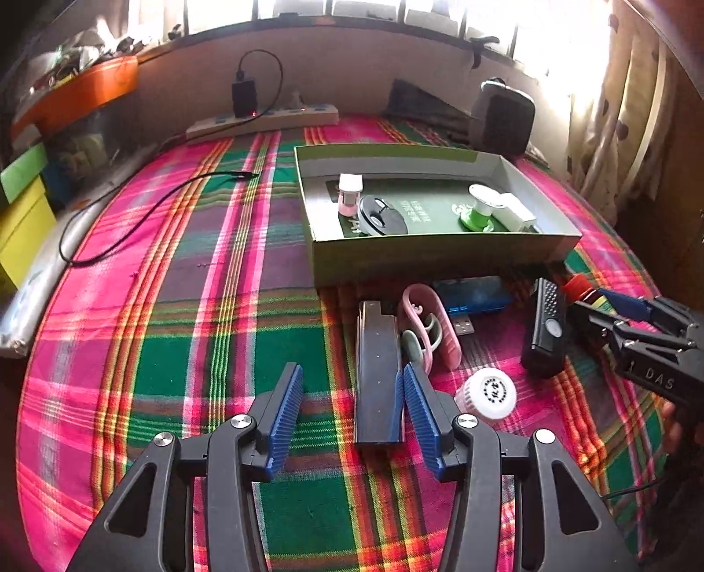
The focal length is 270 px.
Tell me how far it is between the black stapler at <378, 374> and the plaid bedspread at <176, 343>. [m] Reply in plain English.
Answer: Going straight from the black stapler at <378, 374> to the plaid bedspread at <176, 343> covers 0.112m.
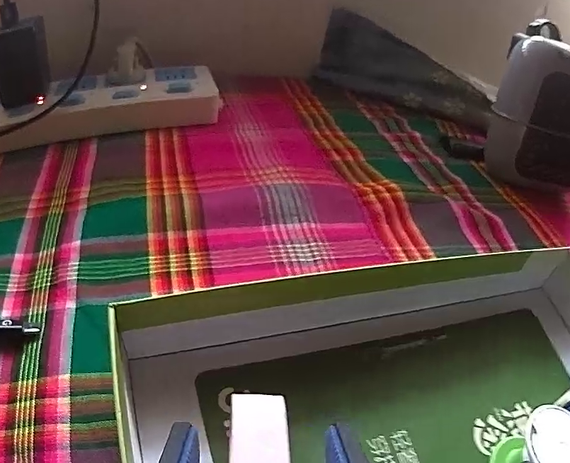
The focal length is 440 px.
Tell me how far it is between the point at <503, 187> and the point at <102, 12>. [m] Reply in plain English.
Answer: Going straight from the point at <503, 187> to the point at <102, 12> covers 0.379m.
